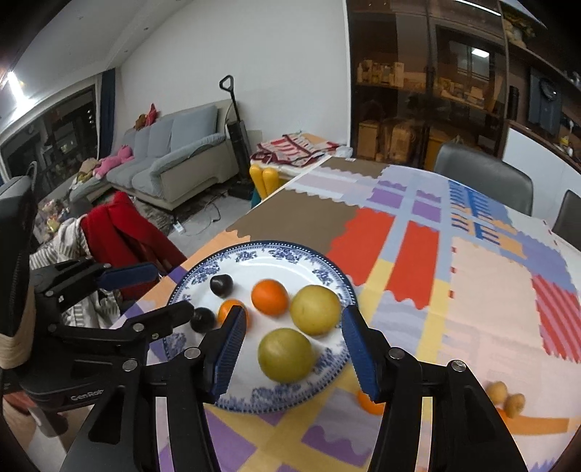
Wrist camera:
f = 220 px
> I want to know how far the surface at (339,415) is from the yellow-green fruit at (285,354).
roughly 7.8 cm
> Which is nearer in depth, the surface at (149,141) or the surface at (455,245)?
the surface at (455,245)
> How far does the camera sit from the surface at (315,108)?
roughly 139.4 cm
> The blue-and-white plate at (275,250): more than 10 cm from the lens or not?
yes
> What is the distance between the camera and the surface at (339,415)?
roughly 15.4 cm
